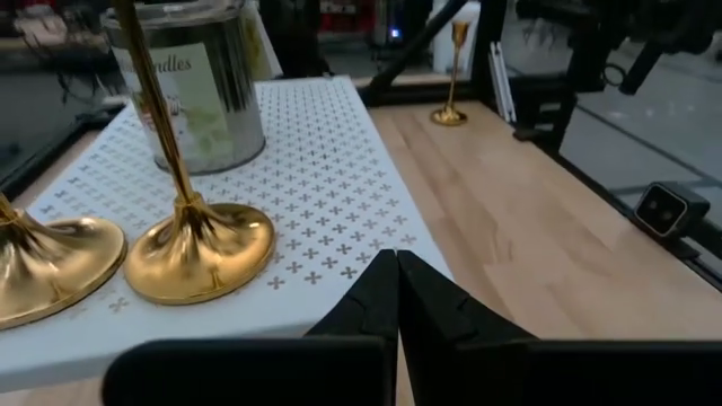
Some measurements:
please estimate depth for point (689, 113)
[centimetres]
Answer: About 292.9cm
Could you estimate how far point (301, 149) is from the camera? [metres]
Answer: About 0.262m
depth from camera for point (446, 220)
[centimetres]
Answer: About 41.5cm
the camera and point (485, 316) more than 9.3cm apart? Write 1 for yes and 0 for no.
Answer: 0
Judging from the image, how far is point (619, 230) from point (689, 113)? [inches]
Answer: About 139.6in
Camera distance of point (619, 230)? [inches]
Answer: About 15.7in
